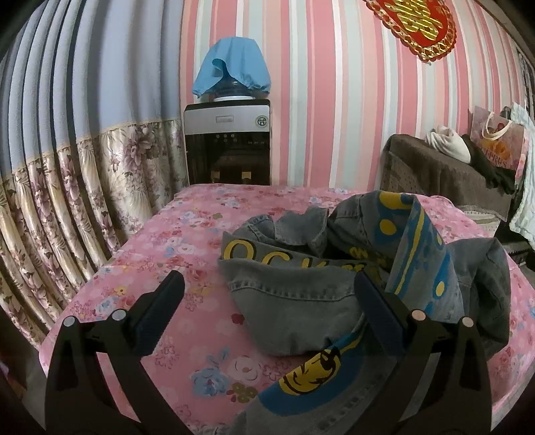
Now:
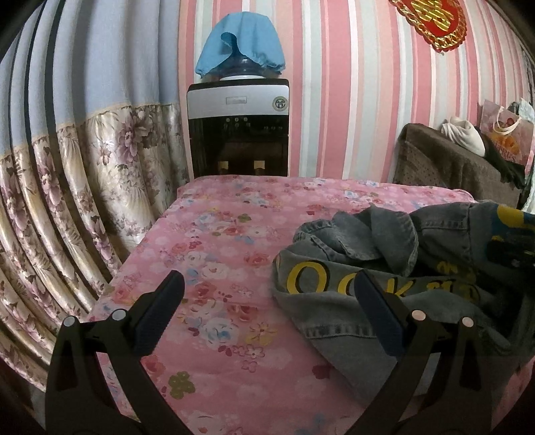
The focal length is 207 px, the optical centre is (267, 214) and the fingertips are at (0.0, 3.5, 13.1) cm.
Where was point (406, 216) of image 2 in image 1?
[324, 210]
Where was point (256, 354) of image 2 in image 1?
[197, 300]
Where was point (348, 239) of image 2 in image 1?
[285, 230]
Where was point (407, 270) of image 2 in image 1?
[316, 251]
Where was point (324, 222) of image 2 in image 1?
[264, 216]
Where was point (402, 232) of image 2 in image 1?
[319, 222]
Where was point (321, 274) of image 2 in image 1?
[249, 249]
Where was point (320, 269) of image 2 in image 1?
[248, 245]
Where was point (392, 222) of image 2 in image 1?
[315, 215]
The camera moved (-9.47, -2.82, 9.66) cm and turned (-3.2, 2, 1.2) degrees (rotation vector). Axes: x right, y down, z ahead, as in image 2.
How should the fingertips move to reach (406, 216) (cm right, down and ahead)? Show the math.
Match in image 1: (324, 210)
Lens distortion: too large to triangulate
Depth by eye ≈ 21.0 cm
Right of the camera ≈ 16.9 cm
Down from the camera ≈ 0.3 cm
From the fingertips = (right, down, depth) - fingertips = (16.9, 0.3, 21.0) - (0.0, 3.5, 13.1) = (16.9, -3.2, 7.9) cm
Between the fingers? no
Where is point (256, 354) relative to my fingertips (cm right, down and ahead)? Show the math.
Match in image 1: (197, 300)
Lens distortion: too large to triangulate
Depth by eye ≈ 16.9 cm
Right of the camera ≈ -1.0 cm
Down from the camera ≈ 13.7 cm
From the fingertips = (right, down, depth) - fingertips = (-1.0, 13.7, 16.9) - (0.0, 3.5, 13.1) = (-1.0, 10.2, 3.8) cm
Between the fingers? no
